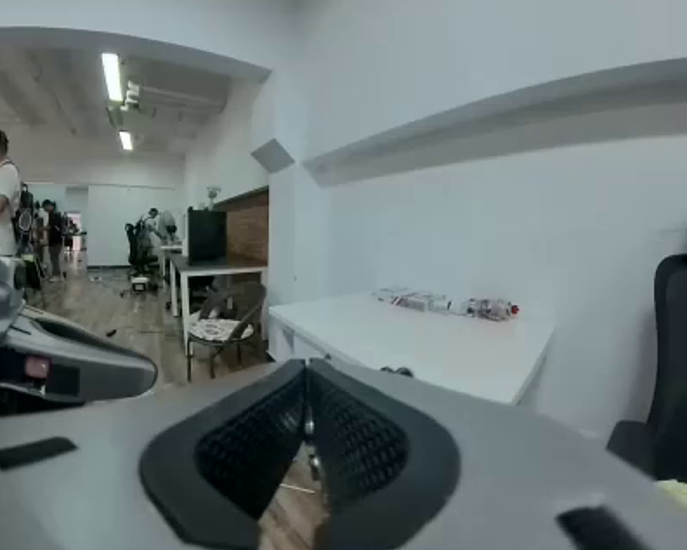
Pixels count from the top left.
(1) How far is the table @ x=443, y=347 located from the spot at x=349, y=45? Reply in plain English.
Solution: My estimate is 147 cm.
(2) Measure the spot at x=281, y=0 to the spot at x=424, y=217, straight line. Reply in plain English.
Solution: The distance is about 199 cm.
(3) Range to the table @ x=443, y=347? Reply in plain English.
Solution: About 68 cm.
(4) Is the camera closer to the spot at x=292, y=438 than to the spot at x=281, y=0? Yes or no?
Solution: Yes.
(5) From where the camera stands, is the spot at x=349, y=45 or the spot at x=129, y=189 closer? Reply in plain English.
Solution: The spot at x=349, y=45 sits closer.
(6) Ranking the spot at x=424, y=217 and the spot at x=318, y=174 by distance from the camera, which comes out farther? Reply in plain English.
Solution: That would be the spot at x=318, y=174.
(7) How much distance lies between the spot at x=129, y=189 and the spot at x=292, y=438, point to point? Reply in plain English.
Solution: They're about 643 cm apart.
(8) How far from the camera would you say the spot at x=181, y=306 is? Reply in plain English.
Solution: Roughly 300 cm from the viewpoint.
